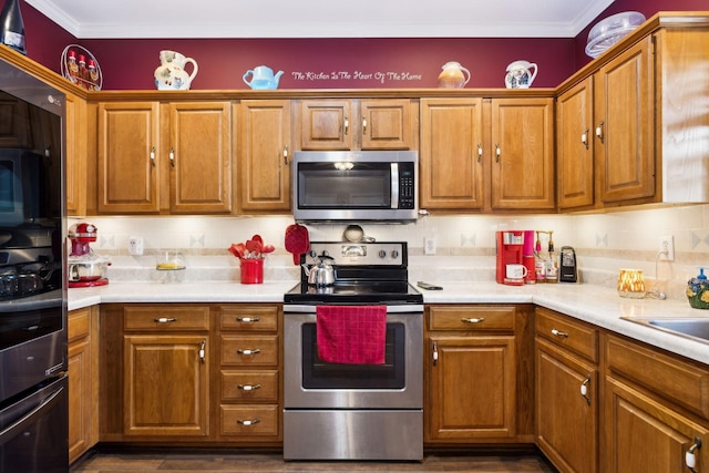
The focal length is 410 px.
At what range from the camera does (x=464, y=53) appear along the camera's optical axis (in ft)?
9.14

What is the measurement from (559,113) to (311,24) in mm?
1683

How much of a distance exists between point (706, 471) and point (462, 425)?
1169 millimetres

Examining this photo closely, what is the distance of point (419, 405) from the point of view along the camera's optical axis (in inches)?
83.4

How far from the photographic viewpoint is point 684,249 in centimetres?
189

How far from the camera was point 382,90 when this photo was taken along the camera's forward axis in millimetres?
2459

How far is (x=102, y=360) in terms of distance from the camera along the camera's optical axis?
217 cm

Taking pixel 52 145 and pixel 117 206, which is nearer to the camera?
pixel 52 145

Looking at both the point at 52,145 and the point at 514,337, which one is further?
the point at 514,337

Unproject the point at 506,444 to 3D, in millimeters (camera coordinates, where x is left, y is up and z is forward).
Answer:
(-817, -1116, 2188)

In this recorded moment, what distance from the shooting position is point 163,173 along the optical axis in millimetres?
2490

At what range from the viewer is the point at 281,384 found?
2150 mm

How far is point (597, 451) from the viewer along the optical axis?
160cm

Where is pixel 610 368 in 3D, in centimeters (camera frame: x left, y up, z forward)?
(-95, -49, 151)

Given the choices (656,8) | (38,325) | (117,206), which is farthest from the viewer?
(117,206)

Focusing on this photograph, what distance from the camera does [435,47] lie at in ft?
9.12

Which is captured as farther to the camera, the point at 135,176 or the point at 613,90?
the point at 135,176

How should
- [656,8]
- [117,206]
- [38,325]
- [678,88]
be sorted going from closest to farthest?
[38,325] → [678,88] → [656,8] → [117,206]

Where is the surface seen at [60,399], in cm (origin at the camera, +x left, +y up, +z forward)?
(103, -57, 143)

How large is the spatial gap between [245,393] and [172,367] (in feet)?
1.35

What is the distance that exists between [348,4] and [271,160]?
1078 mm

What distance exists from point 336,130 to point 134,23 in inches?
62.6

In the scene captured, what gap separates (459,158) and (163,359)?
6.61ft
